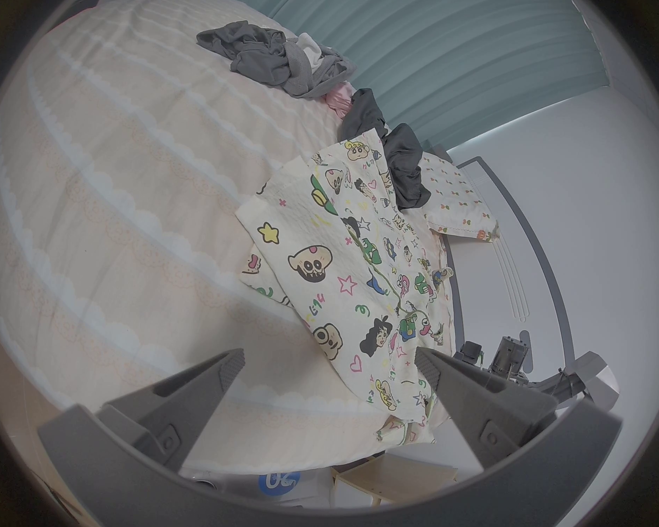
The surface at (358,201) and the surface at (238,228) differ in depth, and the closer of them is the surface at (238,228).
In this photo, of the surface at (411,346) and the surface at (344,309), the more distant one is the surface at (411,346).
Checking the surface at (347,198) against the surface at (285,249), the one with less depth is the surface at (285,249).
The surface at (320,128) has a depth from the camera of 32.5 centimeters.
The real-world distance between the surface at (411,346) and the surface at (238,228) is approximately 33.2 centimeters.
